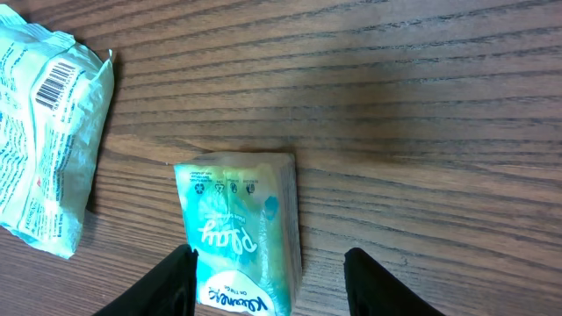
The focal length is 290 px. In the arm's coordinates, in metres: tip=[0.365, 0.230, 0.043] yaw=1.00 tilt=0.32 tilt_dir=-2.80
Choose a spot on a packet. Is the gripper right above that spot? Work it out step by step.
Packet: at (55, 75)
Spot straight below the gripper: (300, 212)
Gap right in the picture ~ -0.122 m
Gap up in the picture ~ 0.062 m
Picture right, in the arm's axes = (cos(yaw), sin(yaw)) = (cos(1.00), sin(1.00)) = (0.540, 0.841)
Picture up, in the arm's axes = (-sin(yaw), cos(yaw)) = (-0.841, 0.540)
Move = gap right * picture right + gap up * picture up = -0.122 * (0.540, 0.841) + 0.062 * (-0.841, 0.540) = (-0.118, -0.069) m
Goal = tip + move = (0.365, 0.230) + (-0.118, -0.069) = (0.247, 0.161) m
Distance to move = sqrt((-0.118)**2 + (-0.069)**2) = 0.137 m
Lined up (within 0.02 m)? 0.137 >= 0.02, so no
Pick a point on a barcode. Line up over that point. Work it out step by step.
Barcode: at (49, 93)
Spot straight below the gripper: (300, 212)
Gap right in the picture ~ -0.123 m
Gap up in the picture ~ 0.053 m
Picture right, in the arm's axes = (cos(yaw), sin(yaw)) = (cos(1.00), sin(1.00)) = (0.540, 0.841)
Picture up, in the arm's axes = (-sin(yaw), cos(yaw)) = (-0.841, 0.540)
Move = gap right * picture right + gap up * picture up = -0.123 * (0.540, 0.841) + 0.053 * (-0.841, 0.540) = (-0.111, -0.075) m
Goal = tip + move = (0.365, 0.230) + (-0.111, -0.075) = (0.254, 0.155) m
Distance to move = sqrt((-0.111)**2 + (-0.075)**2) = 0.134 m
Lined up to begin with (within 0.02 m)? 0.134 >= 0.02, so no
